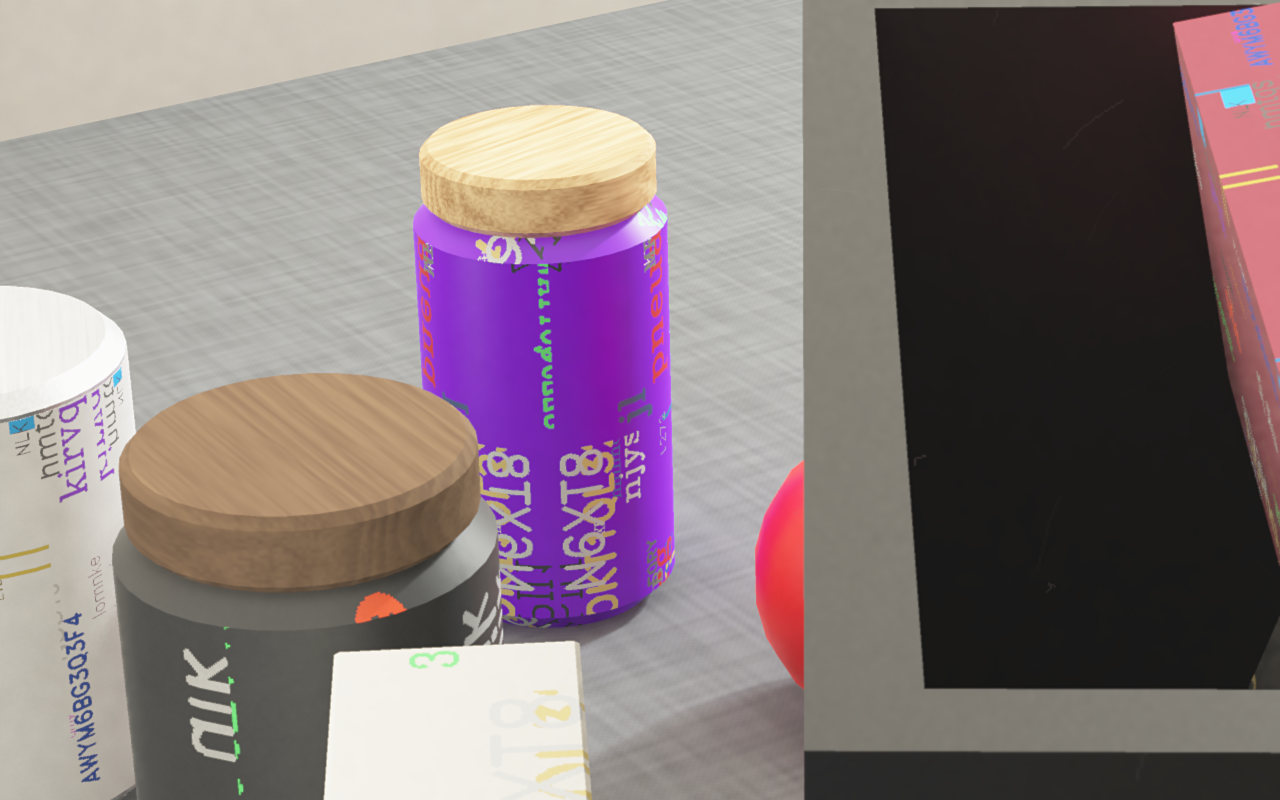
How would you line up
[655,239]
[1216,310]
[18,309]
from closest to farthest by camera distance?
[1216,310], [18,309], [655,239]

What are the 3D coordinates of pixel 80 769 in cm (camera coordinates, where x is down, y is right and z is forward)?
(8.4, -12.7, 70.1)

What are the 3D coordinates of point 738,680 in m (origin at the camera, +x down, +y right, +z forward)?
(0.069, 0.024, 0.763)

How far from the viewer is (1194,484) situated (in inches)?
22.26

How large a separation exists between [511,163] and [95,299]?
292 millimetres

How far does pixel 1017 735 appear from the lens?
308mm

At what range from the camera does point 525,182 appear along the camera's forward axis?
73.8cm

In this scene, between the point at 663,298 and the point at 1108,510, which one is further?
the point at 663,298

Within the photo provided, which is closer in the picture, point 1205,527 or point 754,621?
point 1205,527

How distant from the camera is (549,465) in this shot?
2.508ft

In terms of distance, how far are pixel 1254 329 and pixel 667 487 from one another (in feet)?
1.204

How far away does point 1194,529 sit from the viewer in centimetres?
56.9

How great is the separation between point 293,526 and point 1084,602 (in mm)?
150

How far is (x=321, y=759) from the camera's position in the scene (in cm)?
55.3

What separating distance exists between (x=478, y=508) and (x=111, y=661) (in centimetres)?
16.4

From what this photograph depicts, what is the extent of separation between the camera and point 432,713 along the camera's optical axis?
445mm

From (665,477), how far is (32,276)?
1.037ft

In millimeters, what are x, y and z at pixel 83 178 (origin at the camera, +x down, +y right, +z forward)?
(-79, -199, 1105)

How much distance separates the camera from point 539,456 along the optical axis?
2.505 feet

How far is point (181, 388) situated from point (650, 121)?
27.5cm

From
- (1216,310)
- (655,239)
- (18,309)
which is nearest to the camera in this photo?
(1216,310)

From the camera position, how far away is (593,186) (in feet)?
2.430

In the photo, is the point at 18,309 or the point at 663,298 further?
the point at 663,298
